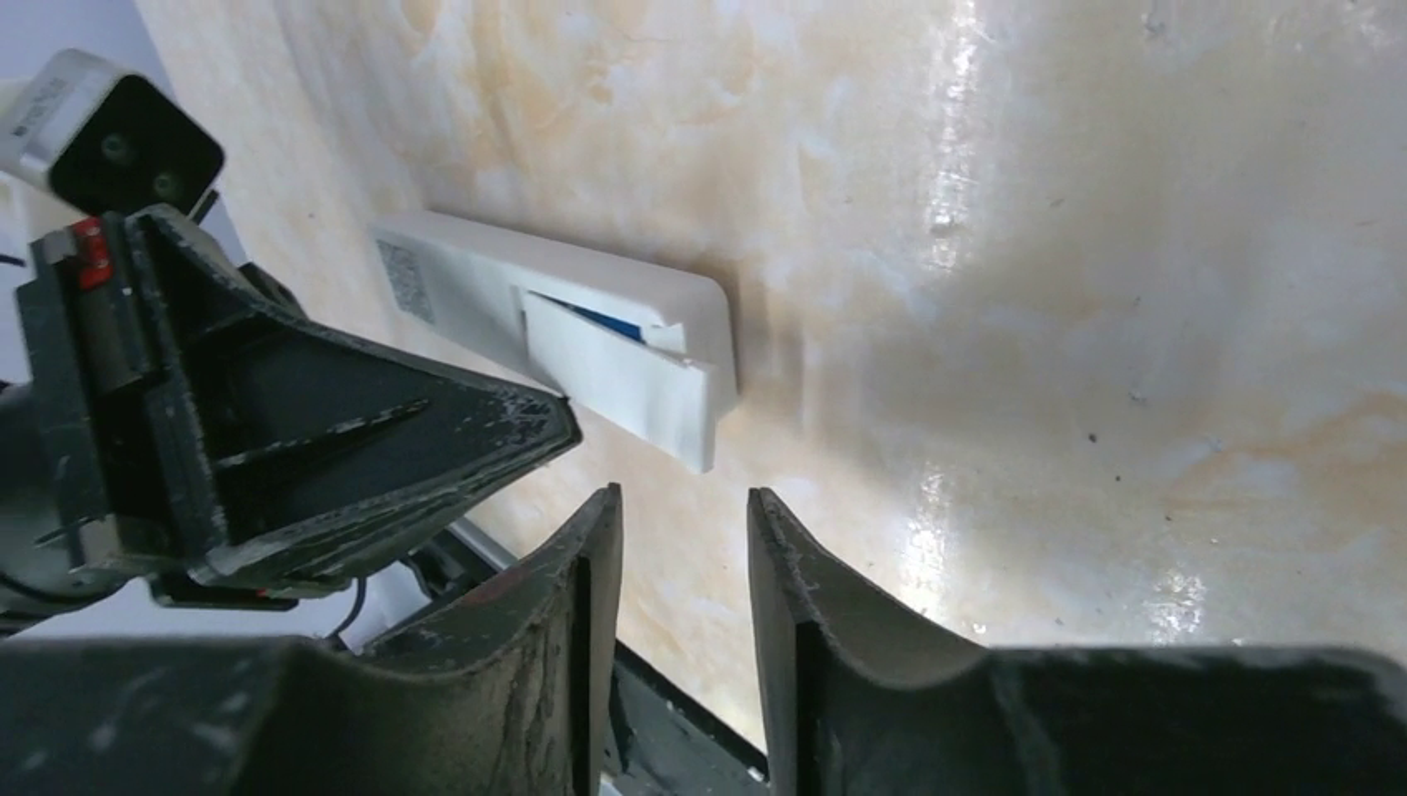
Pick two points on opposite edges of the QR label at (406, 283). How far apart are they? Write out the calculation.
Actual size ~ 2.4 cm
Opposite edges: (394, 246), (418, 317)
Apparent size = sqrt((418 - 394)**2 + (317 - 246)**2) = 75 px
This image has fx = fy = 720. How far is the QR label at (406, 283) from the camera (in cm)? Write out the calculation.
Distance = focal length * actual size / apparent size = 720 * 2.4 / 75 = 23.0 cm
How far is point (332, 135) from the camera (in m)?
0.280
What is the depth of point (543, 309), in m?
0.179
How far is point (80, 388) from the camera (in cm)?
15.8
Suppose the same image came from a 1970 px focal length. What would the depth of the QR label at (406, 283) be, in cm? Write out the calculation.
Distance = focal length * actual size / apparent size = 1970 * 2.4 / 75 = 63.0 cm
